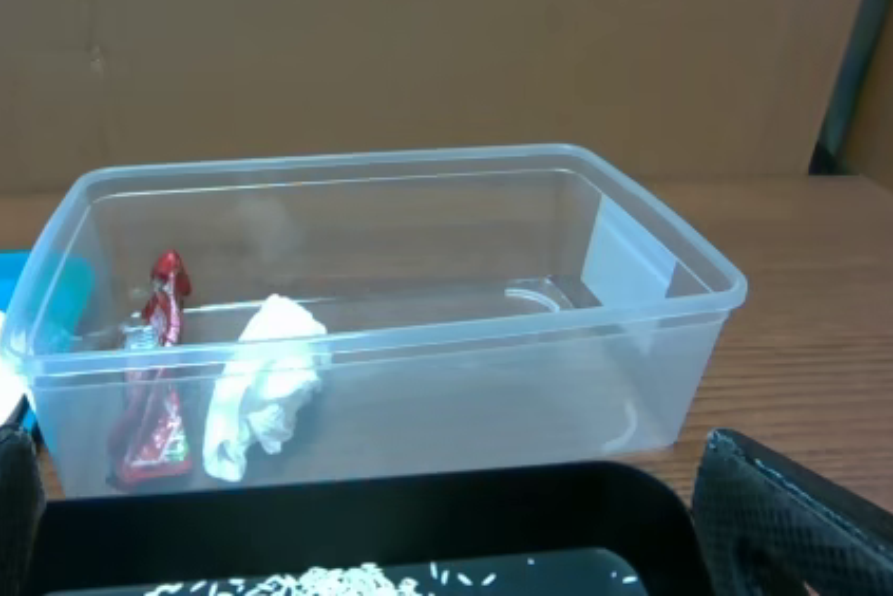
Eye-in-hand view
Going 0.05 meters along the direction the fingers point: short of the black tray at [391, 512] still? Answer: Yes.
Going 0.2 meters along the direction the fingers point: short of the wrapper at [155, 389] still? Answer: No.
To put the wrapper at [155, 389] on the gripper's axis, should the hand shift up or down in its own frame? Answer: Down.
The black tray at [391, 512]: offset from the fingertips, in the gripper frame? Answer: Right by 0.011 meters, down by 0.151 meters, forward by 0.127 meters.
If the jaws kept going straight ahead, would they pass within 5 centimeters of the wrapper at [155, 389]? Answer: No.
